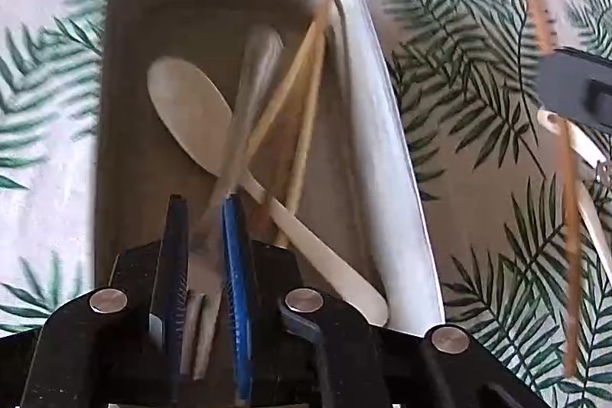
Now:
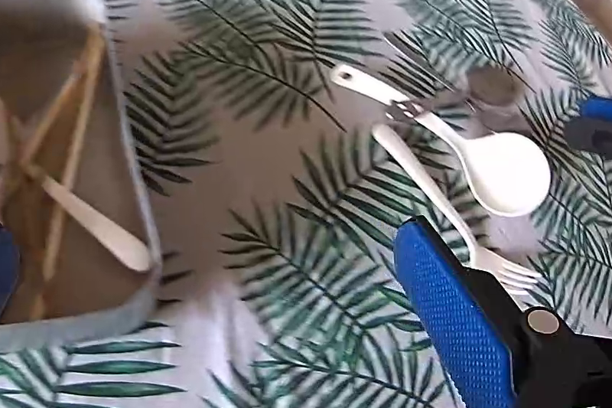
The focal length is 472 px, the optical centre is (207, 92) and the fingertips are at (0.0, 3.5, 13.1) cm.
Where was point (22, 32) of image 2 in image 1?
out of view
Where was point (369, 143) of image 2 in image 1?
[562, 196]
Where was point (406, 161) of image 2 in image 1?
[591, 223]
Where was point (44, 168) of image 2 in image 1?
[260, 181]
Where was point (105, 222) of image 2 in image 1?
[338, 263]
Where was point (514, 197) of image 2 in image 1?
out of view
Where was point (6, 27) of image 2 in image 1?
out of view
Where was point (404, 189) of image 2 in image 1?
[584, 250]
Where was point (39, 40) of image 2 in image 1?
[242, 10]
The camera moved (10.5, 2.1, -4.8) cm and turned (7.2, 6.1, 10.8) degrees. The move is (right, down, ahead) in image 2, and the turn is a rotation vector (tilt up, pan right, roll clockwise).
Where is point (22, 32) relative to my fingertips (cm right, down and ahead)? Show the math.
In image 1: out of view, so can't triangulate
Depth ≈ 30.3 cm
Right of the camera ≈ -12.6 cm
Down from the camera ≈ -4.1 cm
Offset = (right, down, depth) - fingertips = (-12.6, -4.1, 30.3) - (0.0, 3.5, 13.1) = (-12.6, -7.6, 17.2) cm
Between the fingers? no
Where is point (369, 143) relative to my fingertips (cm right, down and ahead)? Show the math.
In image 1: (562, 196)
Lens distortion: too large to triangulate
Depth ≈ 29.3 cm
Right of the camera ≈ 10.5 cm
Down from the camera ≈ 3.3 cm
Offset = (right, down, depth) - fingertips = (10.5, 3.3, 29.3) - (0.0, 3.5, 13.1) = (10.5, -0.2, 16.2) cm
Between the fingers? no
